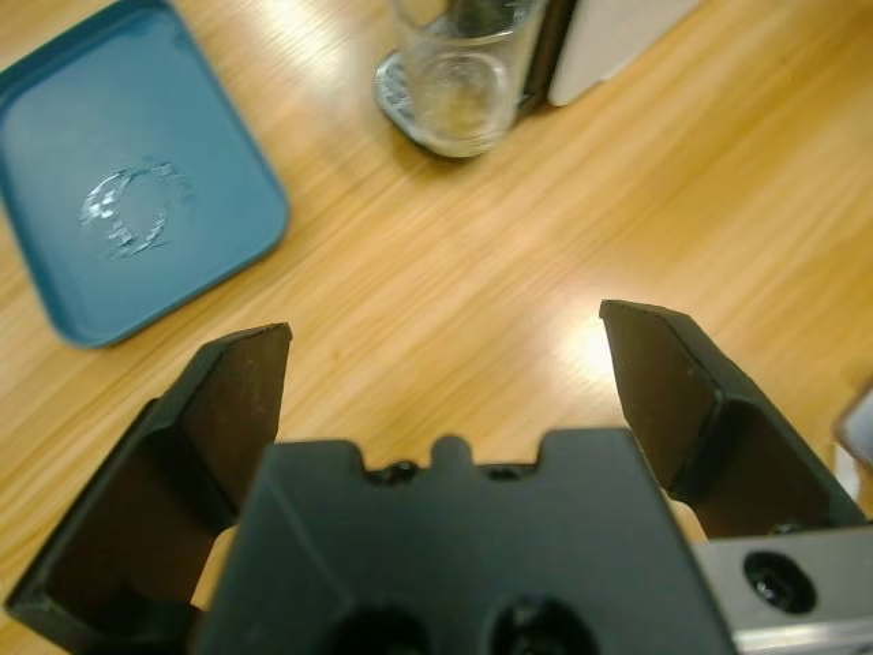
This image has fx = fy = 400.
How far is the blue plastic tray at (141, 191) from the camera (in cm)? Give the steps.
Real size ≈ 17.0 cm
Edges: (15, 233), (229, 104)
Apparent size = √((229 − 15)² + (233 − 104)²) = 250 px
Distance = focal length × real size / apparent size = 400 × 17.0 / 250 = 27.2 cm
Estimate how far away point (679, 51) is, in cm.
29.0
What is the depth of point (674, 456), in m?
0.08
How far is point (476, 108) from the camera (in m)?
0.22
